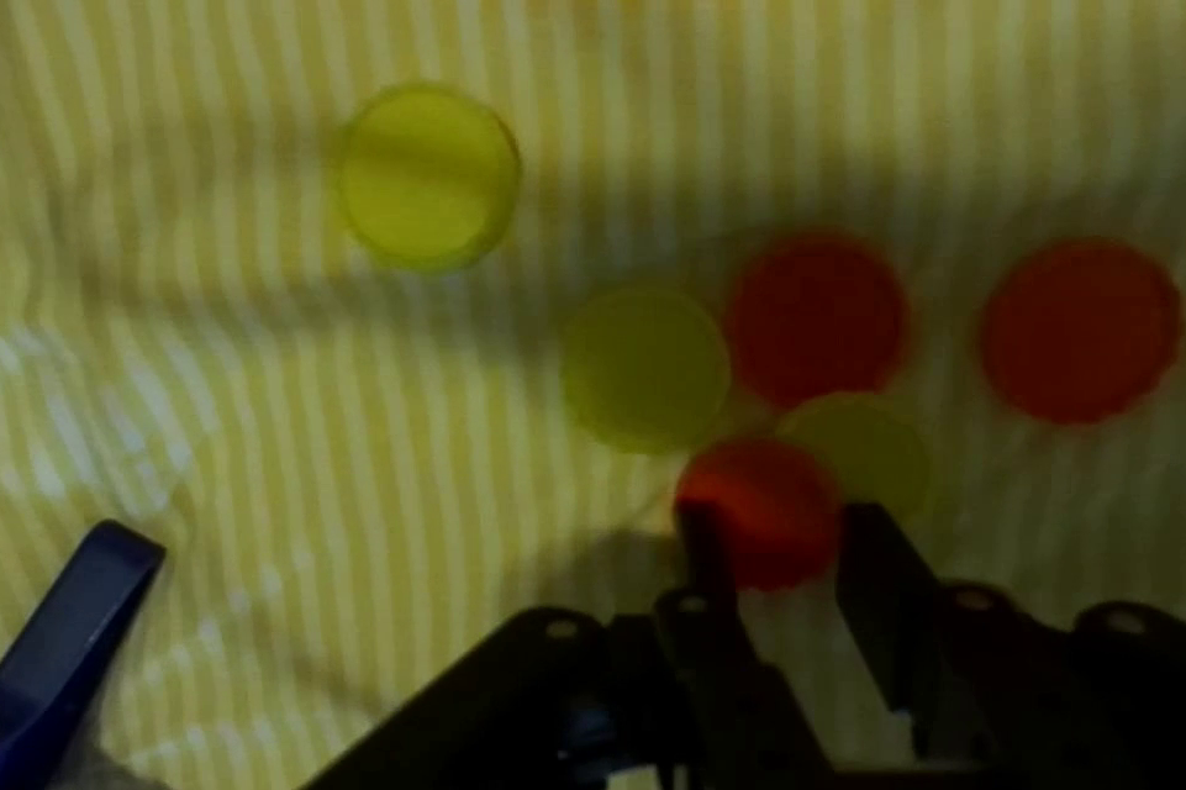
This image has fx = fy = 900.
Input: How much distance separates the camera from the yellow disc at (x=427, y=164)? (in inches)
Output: Somewhere near 6.1 in.
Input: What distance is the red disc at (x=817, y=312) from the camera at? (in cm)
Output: About 16.2 cm from the camera.
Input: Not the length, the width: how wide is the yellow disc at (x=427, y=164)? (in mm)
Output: Probably around 31 mm.
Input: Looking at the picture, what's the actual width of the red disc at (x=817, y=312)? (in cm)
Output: Best guess: 3.2 cm.
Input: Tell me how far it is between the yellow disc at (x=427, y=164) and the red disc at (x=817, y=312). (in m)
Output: Roughly 0.073 m in a straight line.
